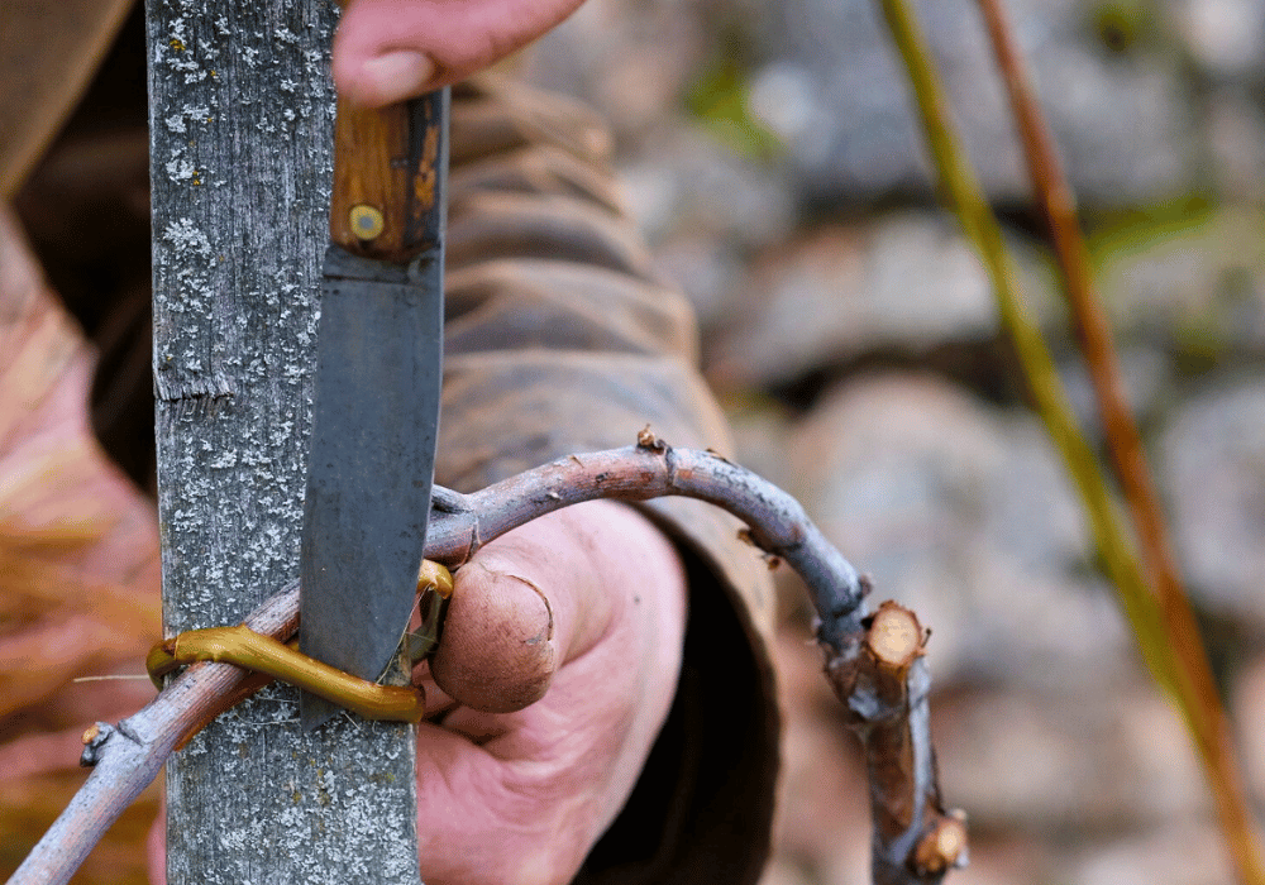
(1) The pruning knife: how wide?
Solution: around 20mm
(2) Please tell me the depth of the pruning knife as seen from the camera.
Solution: around 298mm
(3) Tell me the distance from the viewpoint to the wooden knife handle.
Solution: around 281mm
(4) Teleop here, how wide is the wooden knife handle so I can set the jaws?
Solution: around 18mm
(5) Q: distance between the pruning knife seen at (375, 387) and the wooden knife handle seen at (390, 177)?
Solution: around 38mm
